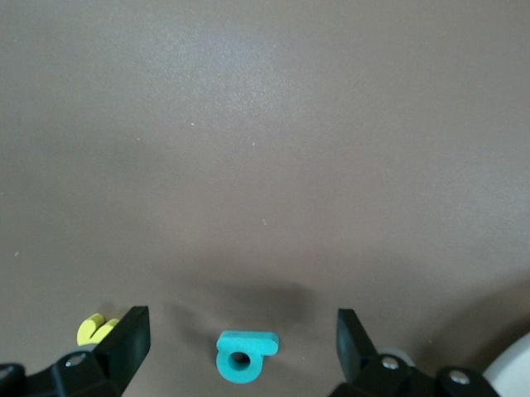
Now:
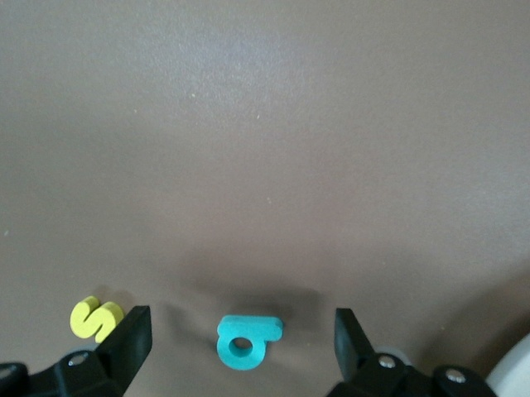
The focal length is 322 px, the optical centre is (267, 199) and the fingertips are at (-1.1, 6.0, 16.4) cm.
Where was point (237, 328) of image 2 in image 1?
[235, 344]
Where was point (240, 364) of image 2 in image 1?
[238, 377]
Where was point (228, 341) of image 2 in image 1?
[226, 356]
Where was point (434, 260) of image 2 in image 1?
[433, 265]
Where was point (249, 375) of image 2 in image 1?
[246, 388]
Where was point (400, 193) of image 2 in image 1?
[398, 200]
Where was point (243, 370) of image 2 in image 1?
[241, 383]
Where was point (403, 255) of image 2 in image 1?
[402, 261]
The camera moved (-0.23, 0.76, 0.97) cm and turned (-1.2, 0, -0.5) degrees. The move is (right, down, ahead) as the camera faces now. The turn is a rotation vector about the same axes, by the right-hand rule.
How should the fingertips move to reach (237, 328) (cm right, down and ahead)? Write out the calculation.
Same point in image 1: (235, 344)
Lens distortion: small
Without the rotation = (235, 344) rotated by (1.2, 0, 0.5) degrees = (234, 336)
Shift in y = 336 - 328 = 8 px, too small to triangulate
Depth by eye: about 15.7 cm
Right of the camera = (x - centre x) * depth / focal length = (237 - 267) * 15.7 / 322 = -1.5 cm
Down from the camera = (y - centre y) * depth / focal length = (328 - 199) * 15.7 / 322 = 6.3 cm
Offset = (right, down, depth) - fingertips = (-1.5, 6.3, 15.7) - (-1.1, 6.0, 16.4) = (-0.4, 0.3, -0.7) cm
Between the fingers? yes
